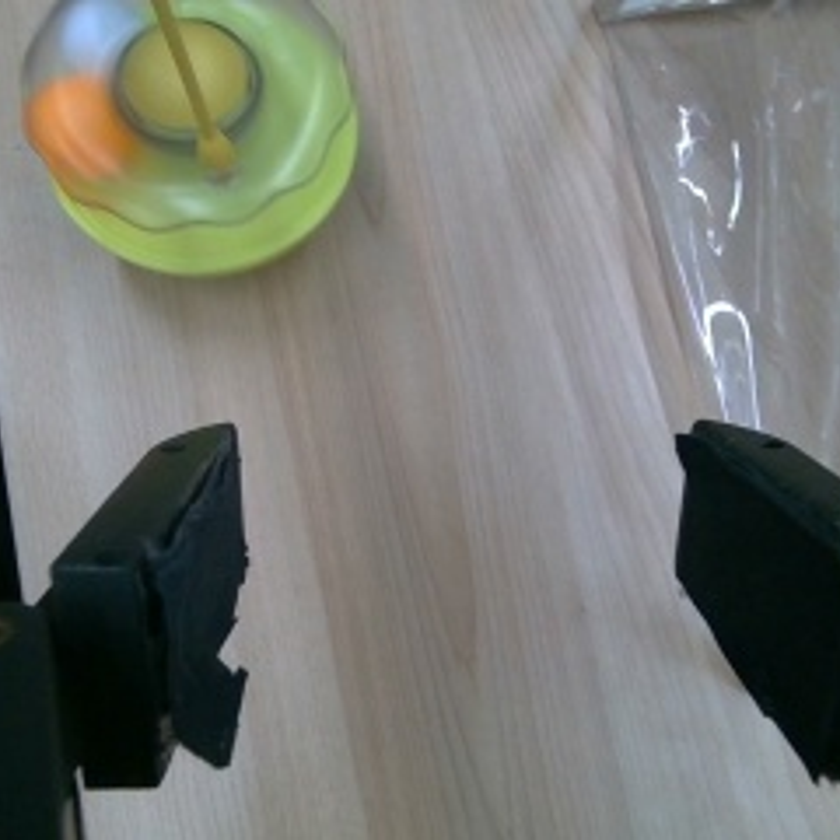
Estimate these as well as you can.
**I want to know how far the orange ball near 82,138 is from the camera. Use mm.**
190 millimetres

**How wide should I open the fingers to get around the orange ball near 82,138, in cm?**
2.3 centimetres

